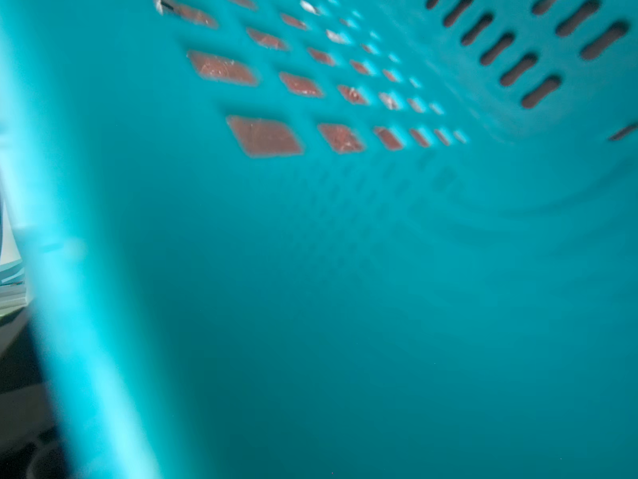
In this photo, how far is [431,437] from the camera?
71 mm

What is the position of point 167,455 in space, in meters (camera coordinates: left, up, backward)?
(0.023, -0.031, -0.040)

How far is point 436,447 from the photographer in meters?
0.07

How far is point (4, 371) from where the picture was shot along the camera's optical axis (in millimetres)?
85

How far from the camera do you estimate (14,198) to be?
41 mm

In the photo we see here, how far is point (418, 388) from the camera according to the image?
0.08 metres

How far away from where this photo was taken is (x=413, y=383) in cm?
7.6

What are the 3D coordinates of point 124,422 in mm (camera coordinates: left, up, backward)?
(30, -26, -39)

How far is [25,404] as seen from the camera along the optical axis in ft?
0.23

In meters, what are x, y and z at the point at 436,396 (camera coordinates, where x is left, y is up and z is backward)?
(-0.032, -0.040, -0.077)

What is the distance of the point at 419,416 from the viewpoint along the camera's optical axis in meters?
0.07

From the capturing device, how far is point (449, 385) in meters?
0.08
